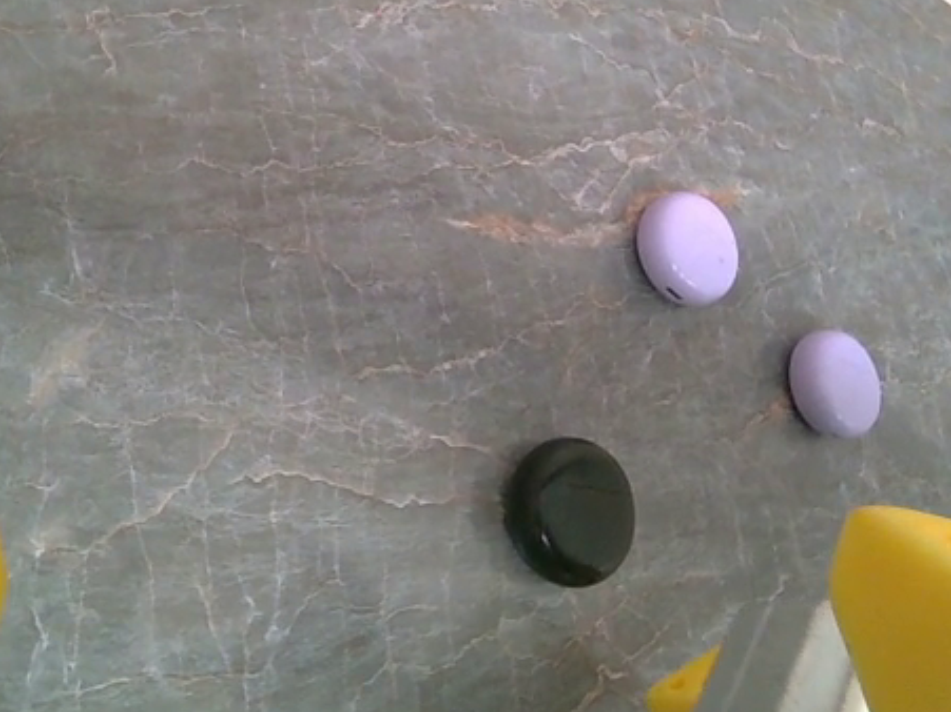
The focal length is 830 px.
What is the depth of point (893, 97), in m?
0.511
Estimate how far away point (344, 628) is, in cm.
24.6
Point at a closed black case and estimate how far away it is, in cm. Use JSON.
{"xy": [570, 510], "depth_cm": 27.6}
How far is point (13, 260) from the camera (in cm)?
22.8
